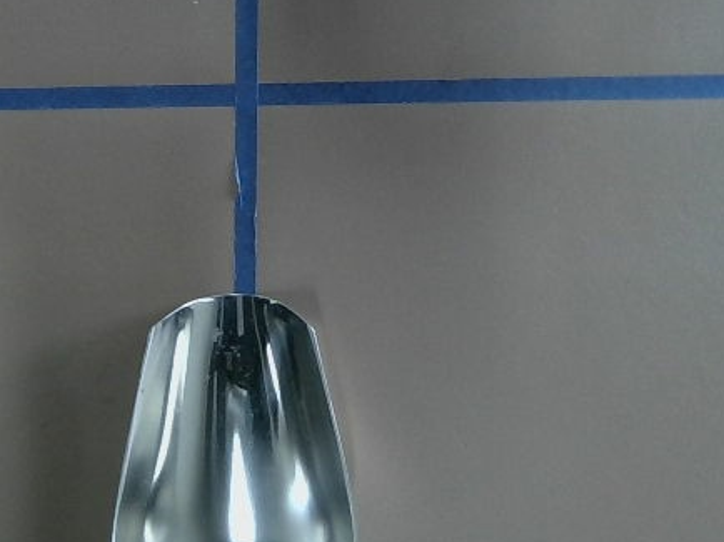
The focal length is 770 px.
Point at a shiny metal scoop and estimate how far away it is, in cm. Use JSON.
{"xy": [232, 524], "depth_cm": 31.7}
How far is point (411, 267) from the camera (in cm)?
33.9
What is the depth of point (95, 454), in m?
0.354
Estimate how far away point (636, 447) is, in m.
0.332
